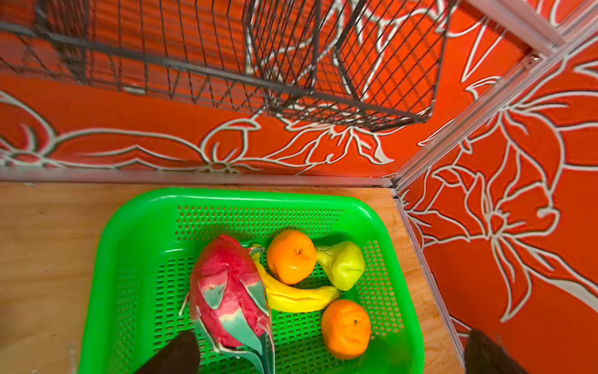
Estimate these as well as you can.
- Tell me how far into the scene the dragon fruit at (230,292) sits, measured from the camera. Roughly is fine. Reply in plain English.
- The depth is 12 in.
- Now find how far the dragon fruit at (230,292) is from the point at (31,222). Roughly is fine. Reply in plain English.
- It comes to 10 in.
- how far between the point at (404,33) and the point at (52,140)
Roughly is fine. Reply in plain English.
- Around 18 in, point to point.
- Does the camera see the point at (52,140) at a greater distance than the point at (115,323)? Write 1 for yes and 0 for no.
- 1
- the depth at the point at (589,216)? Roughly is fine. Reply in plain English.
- About 15 in from the camera.
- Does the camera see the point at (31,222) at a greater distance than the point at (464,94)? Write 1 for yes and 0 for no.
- 0
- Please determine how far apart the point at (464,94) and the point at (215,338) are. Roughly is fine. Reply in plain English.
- About 21 in.
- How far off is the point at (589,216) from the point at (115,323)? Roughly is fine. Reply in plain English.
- Around 25 in, point to point.
